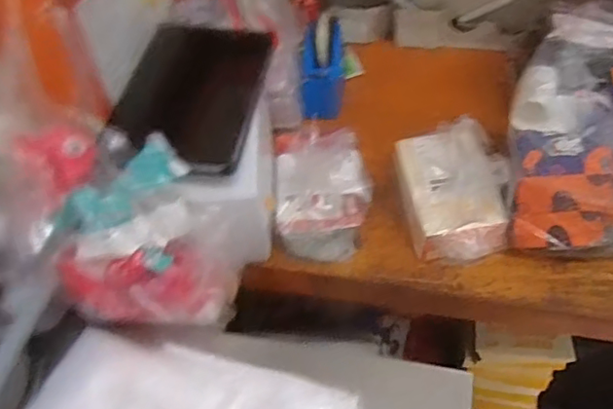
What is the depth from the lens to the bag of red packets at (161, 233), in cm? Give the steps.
Opposite edges: (152, 136), (152, 327)
Actual size across the view ≈ 21.0 cm
Size in pixels = 327 - 136 = 191 px
Focal length ≈ 590 px
Depth = focal length · actual size / size in pixels = 590 · 21.0 / 191 = 64.9 cm
